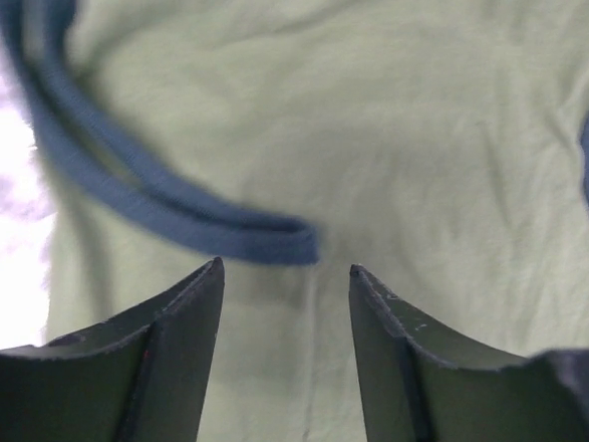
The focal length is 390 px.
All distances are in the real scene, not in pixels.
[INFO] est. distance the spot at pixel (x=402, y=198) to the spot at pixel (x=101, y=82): 6 inches
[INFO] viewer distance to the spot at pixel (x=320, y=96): 7 inches
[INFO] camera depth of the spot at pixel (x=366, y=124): 8 inches
